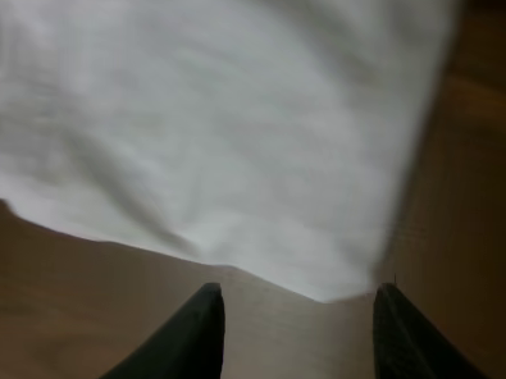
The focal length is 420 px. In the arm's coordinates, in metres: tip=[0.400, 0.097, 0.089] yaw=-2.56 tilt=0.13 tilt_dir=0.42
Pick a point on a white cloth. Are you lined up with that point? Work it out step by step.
White cloth: pixel (179, 100)
Spot straight below the gripper: (329, 152)
Error right in the image: about -0.069 m
Error up in the image: about 0.021 m
Image right, in the arm's axes = (cos(yaw), sin(yaw)) = (cos(-2.56), sin(-2.56)) = (-0.836, -0.549)
Image up, in the arm's axes = (-sin(yaw), cos(yaw)) = (0.549, -0.836)
Move = error right * image right + error up * image up = -0.069 * (-0.836, -0.549) + 0.021 * (0.549, -0.836) = (0.069, 0.020) m
Goal = tip + move = (0.400, 0.097) + (0.069, 0.020) = (0.469, 0.117) m
Length of the move = sqrt(0.069^2 + 0.020^2) = 0.072 m
Lined up (within 0.02 m)? 0.072 >= 0.02, so no
